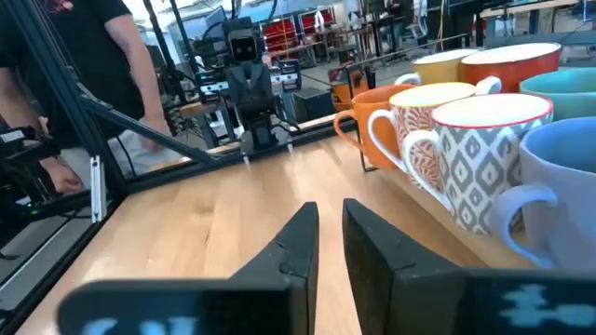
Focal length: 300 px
Q1. what depth is the spot at (169, 253) at
[a] 44.1 centimeters [b] 89.1 centimeters
A1. [a]

Q2. The spot at (461, 27) is less than 300 centimeters from camera, true?
[a] Yes [b] No
A2. [b]

Q3. what is distance of the spot at (404, 151) to the camera
[a] 51.4 centimeters [b] 27.2 centimeters
A3. [b]

